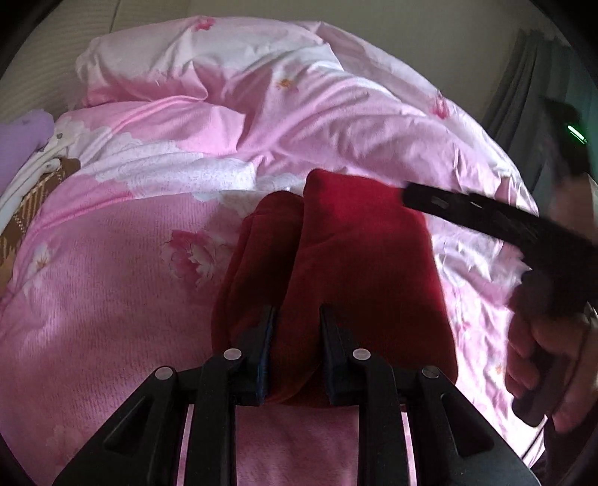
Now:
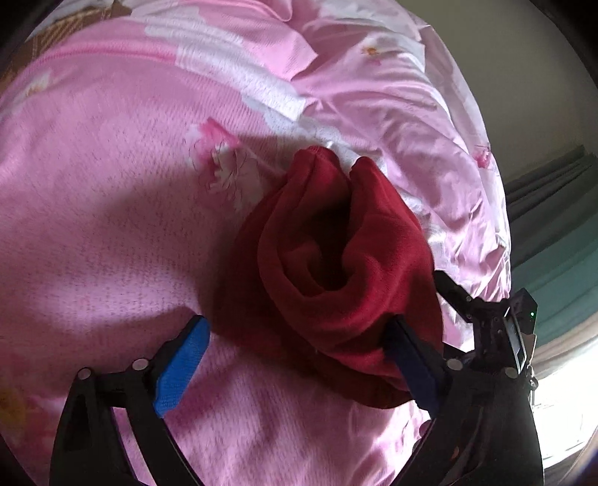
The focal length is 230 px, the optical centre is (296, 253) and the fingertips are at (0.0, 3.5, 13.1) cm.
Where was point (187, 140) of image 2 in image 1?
[164, 259]
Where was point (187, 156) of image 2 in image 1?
[169, 270]
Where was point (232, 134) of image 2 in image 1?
[197, 233]
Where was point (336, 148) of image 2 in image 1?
[293, 192]
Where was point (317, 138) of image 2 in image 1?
[276, 191]
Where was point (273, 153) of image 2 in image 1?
[240, 227]
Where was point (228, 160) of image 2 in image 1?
[203, 255]
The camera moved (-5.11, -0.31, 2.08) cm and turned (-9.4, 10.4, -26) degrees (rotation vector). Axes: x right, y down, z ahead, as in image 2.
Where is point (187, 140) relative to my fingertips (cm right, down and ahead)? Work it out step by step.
In image 1: (164, 259)
Lens distortion: large, but it has little effect on this depth
With the camera's turn undone = (164, 259) rotated by (9.4, -10.4, 26) degrees = (119, 141)
Shift in x = 119 − 187 = -68 px
Pixels from centre = 119 − 296 = -177 px
Depth = (focal length × move right − pixels from centre × move ahead) ÷ shift = (230 × (-5.11) − (-177) × 2.08) ÷ (-68) = (-1175.3 − (-368.16)) ÷ (-68) = -807.14 ÷ (-68) = 11.9 cm
Right of the camera ≈ -6.8 cm
Down from the camera ≈ -7.1 cm
Offset = (right, down, depth) − fingertips = (-6.8, -7.1, 11.9) − (0.0, 3.5, 13.1) = (-6.8, -10.6, -1.2) cm
Would the fingertips close on that exact spot? no
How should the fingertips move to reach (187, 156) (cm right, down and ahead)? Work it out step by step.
In image 1: (169, 270)
Lens distortion: too large to triangulate
Estimated depth ≈ 11.6 cm
Right of the camera ≈ -6.4 cm
Down from the camera ≈ -5.8 cm
Offset = (right, down, depth) − fingertips = (-6.4, -5.8, 11.6) − (0.0, 3.5, 13.1) = (-6.4, -9.3, -1.5) cm
Would the fingertips close on that exact spot? no
